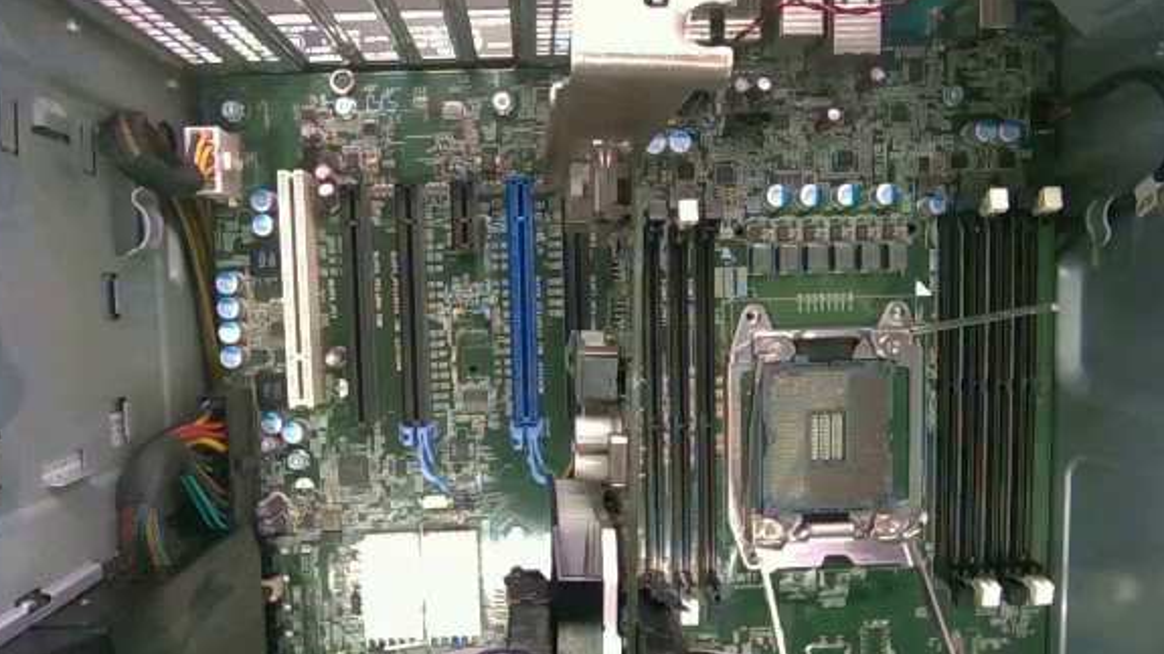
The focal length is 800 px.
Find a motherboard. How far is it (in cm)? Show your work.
Position in the image: (788, 266)
Edge pixels: (227, 369), (1049, 369)
Size in the image = 1049 − 227 = 822 px
True size ≈ 31.5 cm
Depth = focal length × true size ÷ size in the image = 800 × 31.5 ÷ 822 = 30.7 cm
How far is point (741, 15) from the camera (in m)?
0.279
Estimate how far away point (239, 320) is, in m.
0.296
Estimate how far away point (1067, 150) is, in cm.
29.7
